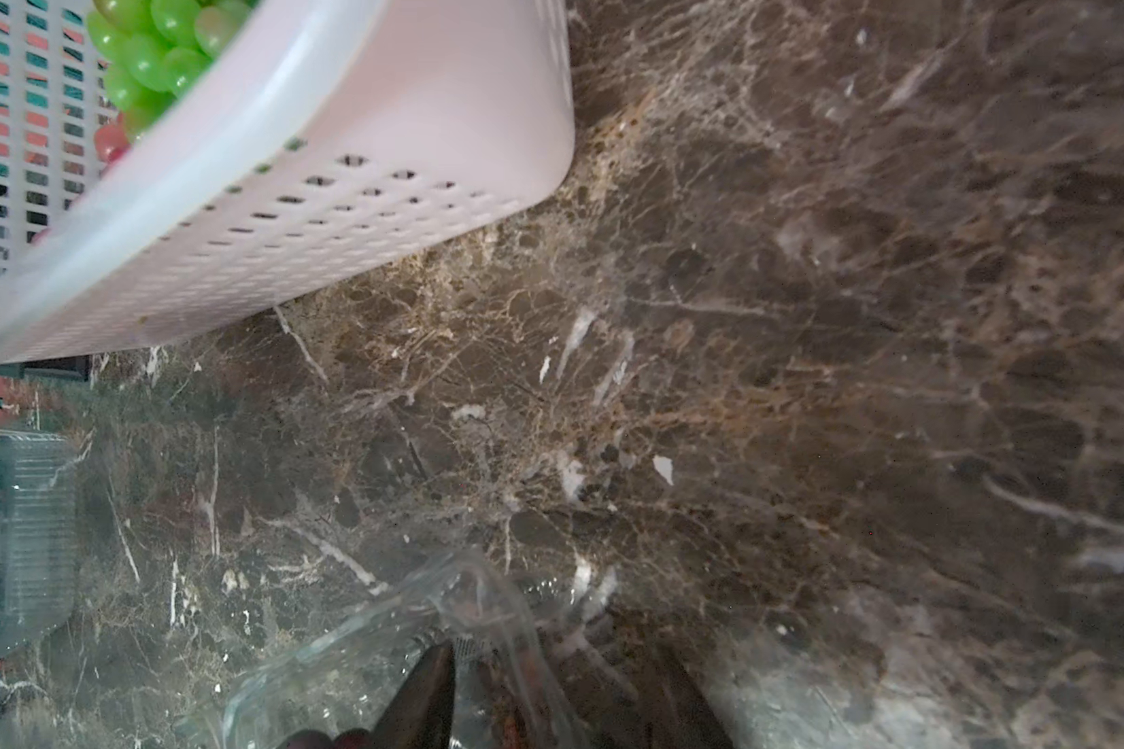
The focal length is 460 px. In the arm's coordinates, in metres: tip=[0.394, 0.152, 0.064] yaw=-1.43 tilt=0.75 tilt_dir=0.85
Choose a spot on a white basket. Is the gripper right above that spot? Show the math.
White basket: pixel (377, 176)
Spot straight below the gripper: (632, 596)
Error right in the picture ≈ -0.029 m
Error up in the picture ≈ 0.096 m
Picture right, in the arm's axes = (cos(yaw), sin(yaw)) = (cos(-1.43), sin(-1.43)) = (0.140, -0.990)
Picture up, in the arm's axes = (-sin(yaw), cos(yaw)) = (0.990, 0.140)
Move = error right × picture right + error up × picture up = -0.029 × (0.140, -0.990) + 0.096 × (0.990, 0.140) = (0.091, 0.042) m
Target = tip + move = (0.394, 0.152) + (0.091, 0.042) = (0.485, 0.194) m
Distance to move = √(0.091² + 0.042²) = 0.100 m
Lined up (within 0.02 m)? 0.100 ≥ 0.02, so no
